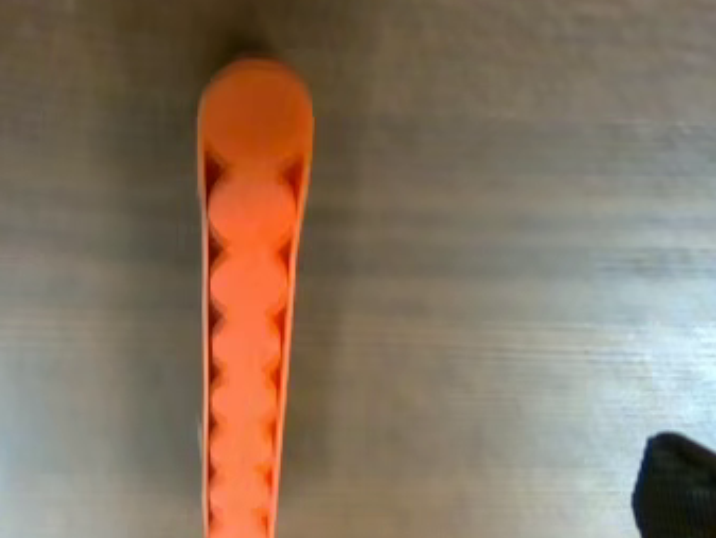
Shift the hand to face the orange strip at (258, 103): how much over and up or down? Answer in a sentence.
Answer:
The lateral and vertical move bringing the gripper in line with the orange strip at (258, 103) is 0.008m to the left and 0.043m up.
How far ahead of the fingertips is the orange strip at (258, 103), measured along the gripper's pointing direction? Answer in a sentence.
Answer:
The along-axis distance from the fingertips to the orange strip at (258, 103) works out to 0.034m.
